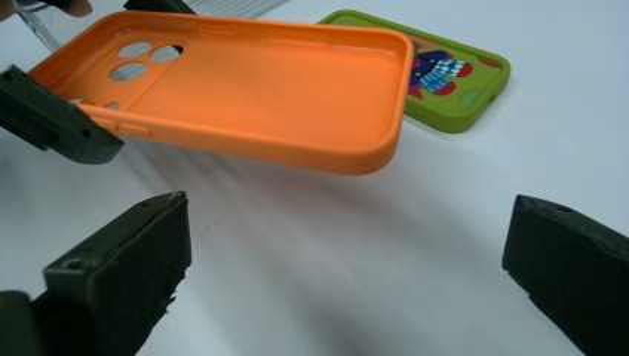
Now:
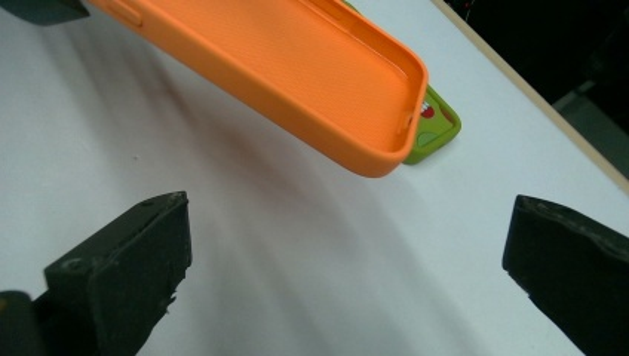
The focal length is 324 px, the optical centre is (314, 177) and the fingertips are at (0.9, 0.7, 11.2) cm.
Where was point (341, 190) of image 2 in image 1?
[393, 184]
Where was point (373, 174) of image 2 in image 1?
[370, 165]
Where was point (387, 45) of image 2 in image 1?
[365, 34]
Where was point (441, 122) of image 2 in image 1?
[484, 72]
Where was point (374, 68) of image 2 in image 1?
[360, 63]
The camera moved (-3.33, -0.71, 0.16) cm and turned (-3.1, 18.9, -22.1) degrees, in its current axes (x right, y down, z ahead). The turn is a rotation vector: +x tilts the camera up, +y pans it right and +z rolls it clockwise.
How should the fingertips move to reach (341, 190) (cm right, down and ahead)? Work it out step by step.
Match in image 1: (393, 184)
Lens distortion: small
Corrected for the turn = (393, 184) rotated by (3.1, -18.9, 22.1) degrees = (282, 175)
Shift in x = 282 - 341 = -59 px
Pixels from centre = 282 - 314 = -32 px
Depth = (focal length * move right - pixels from centre * move ahead) / shift = (324 * (-3.33) - (-32) * 0.16) / (-59) = (-1078.92 - (-5.12)) / (-59) = -1073.8 / (-59) = 18.2 cm
Right of the camera = (x - centre x) * depth / focal length = (341 - 314) * 18.2 / 324 = 1.5 cm
Down from the camera = (y - centre y) * depth / focal length = (190 - 177) * 18.2 / 324 = 0.7 cm
Offset = (right, down, depth) - fingertips = (1.5, 0.7, 18.2) - (0.9, 0.7, 11.2) = (0.6, 0.0, 7.0) cm
Between the fingers? no
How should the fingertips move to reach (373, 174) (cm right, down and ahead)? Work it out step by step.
Match in image 1: (370, 165)
Lens distortion: small
Corrected for the turn = (370, 165) rotated by (3.1, -18.9, 22.1) degrees = (269, 149)
Shift in x = 269 - 373 = -104 px
Pixels from centre = 269 - 314 = -45 px
Depth = (focal length * move right - pixels from centre * move ahead) / shift = (324 * (-3.33) - (-45) * 0.16) / (-104) = (-1078.92 - (-7.2)) / (-104) = -1071.72 / (-104) = 10.3 cm
Right of the camera = (x - centre x) * depth / focal length = (373 - 314) * 10.3 / 324 = 1.9 cm
Down from the camera = (y - centre y) * depth / focal length = (174 - 177) * 10.3 / 324 = -0.1 cm
Offset = (right, down, depth) - fingertips = (1.9, -0.1, 10.3) - (0.9, 0.7, 11.2) = (1.0, -0.8, -0.9) cm
Between the fingers? maybe
